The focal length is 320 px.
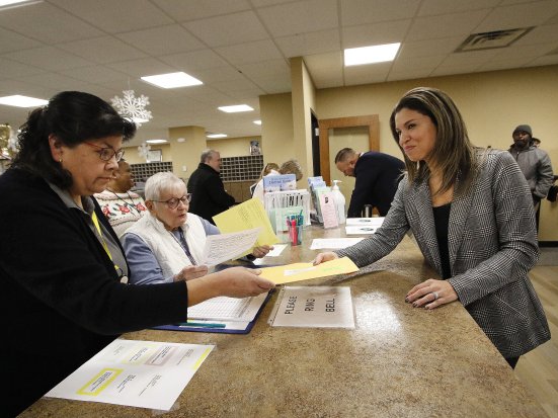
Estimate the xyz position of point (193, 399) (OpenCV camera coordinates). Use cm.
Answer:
(-15, 34, 58)

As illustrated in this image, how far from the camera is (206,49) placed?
11.7 feet

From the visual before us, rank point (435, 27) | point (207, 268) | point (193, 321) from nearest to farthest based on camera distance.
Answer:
point (193, 321) < point (207, 268) < point (435, 27)

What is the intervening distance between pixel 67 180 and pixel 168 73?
4.04m

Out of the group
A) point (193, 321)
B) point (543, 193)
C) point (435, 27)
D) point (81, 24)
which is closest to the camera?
point (193, 321)

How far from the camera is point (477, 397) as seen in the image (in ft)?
1.78

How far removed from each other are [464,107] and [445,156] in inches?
200

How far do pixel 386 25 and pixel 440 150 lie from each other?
2.72 metres

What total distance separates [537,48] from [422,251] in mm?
4620

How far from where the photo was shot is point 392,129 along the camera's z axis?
1.41 meters

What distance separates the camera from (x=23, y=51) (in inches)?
129

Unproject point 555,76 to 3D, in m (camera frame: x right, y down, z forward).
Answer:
(4.34, -2.08, 5.00)

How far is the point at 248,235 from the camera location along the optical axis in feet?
3.63

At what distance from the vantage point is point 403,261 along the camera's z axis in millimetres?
1311

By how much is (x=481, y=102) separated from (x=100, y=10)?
17.9ft

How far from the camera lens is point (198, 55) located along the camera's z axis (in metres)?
3.75

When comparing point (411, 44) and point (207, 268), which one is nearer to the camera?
point (207, 268)

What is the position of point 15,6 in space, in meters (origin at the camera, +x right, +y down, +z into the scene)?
(-2.00, -1.54, 2.46)

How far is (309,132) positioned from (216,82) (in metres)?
1.69

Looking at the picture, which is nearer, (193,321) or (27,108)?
(193,321)

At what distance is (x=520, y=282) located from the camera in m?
1.07

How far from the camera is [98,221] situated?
1112 mm
